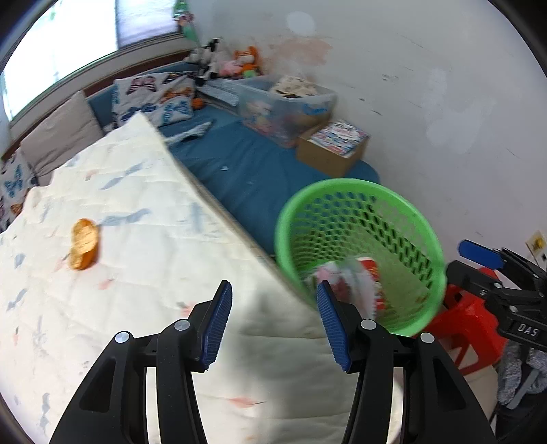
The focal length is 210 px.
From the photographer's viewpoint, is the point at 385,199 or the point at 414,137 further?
the point at 414,137

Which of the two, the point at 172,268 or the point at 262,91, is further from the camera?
the point at 262,91

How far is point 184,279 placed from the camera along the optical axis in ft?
0.616

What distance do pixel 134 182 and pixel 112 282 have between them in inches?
6.55

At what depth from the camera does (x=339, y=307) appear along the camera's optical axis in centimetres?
9.1

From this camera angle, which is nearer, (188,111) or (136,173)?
(136,173)

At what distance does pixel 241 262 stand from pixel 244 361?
9.3cm

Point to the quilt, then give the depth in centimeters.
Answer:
(144, 219), 22.9 centimeters

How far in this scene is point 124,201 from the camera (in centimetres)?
24.6

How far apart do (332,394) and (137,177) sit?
0.373 m

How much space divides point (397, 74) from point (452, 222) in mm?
633

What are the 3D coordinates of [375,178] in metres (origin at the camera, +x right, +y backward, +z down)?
(0.441, -0.804, -0.230)

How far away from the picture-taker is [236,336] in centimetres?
16.1

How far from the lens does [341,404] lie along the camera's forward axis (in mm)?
125

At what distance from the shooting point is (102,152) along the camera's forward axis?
0.319m

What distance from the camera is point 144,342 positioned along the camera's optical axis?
2.69 inches

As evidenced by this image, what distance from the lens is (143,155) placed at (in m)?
0.308

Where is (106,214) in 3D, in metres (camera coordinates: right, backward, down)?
(-0.237, -0.231, -0.026)
